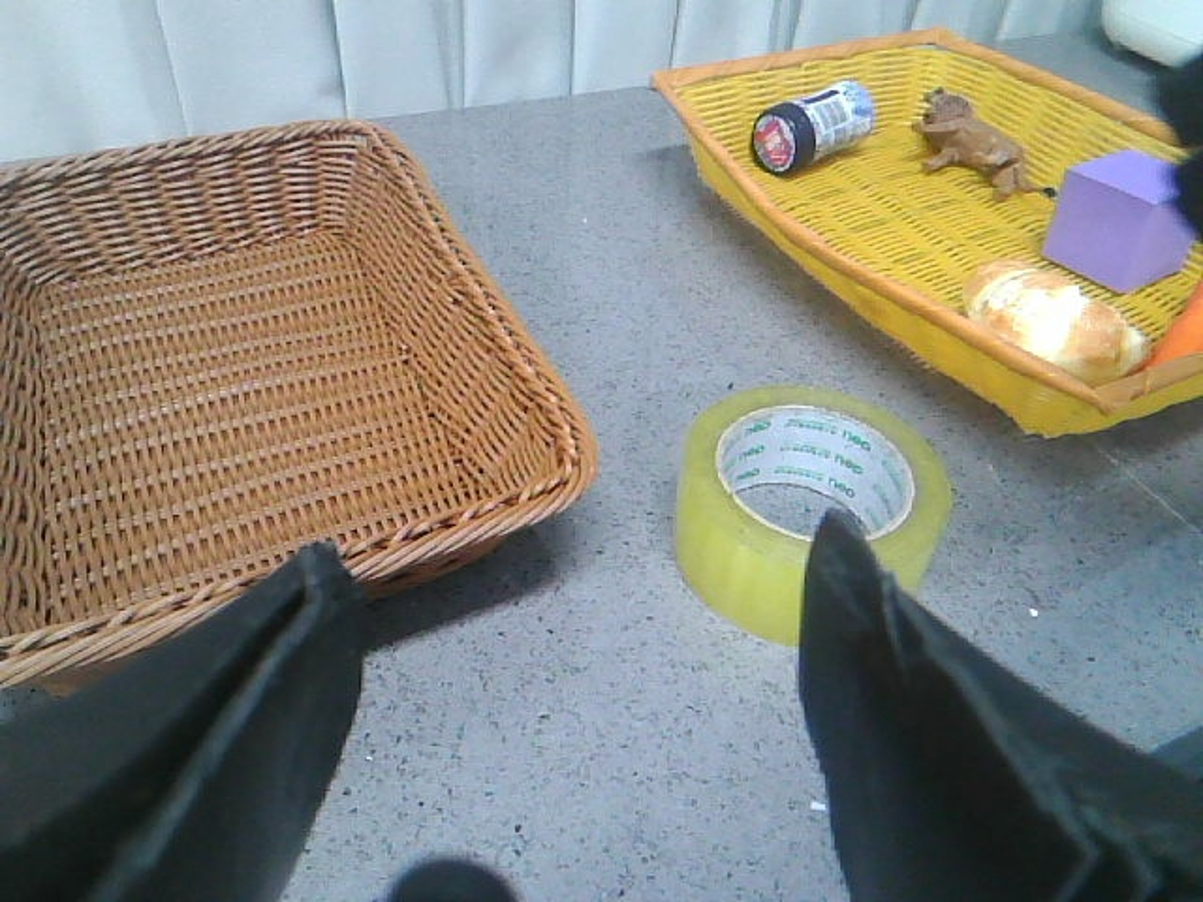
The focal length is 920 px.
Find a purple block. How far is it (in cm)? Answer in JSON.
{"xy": [1121, 233], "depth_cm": 54.6}
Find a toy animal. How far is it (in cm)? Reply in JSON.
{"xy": [959, 136], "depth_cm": 66.8}
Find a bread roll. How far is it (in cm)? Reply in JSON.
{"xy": [1029, 305], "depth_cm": 45.8}
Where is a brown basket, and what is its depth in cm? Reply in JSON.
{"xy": [265, 357], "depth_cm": 47.5}
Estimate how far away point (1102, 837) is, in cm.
6.3
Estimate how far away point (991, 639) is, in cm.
38.1
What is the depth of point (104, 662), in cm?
28.2
